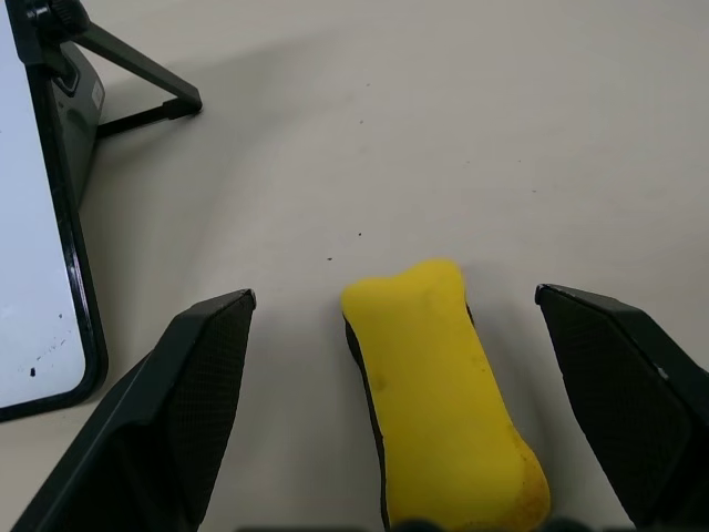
The image puts the yellow eraser at 438,399 at a depth of 10.0 cm.
The scene depth at pixel 27,356 is 12.3 cm.
The z-distance from the camera to pixel 407,451 is 9.6 cm.
Pixel 618,428 is at a depth of 7.2 cm.
Out of pixel 24,21 and pixel 463,473, the one further from the camera is pixel 24,21.
The distance from the camera to pixel 501,339 is 12.3 cm.
The estimated depth of pixel 79,326 from the camera is 12.3 cm.
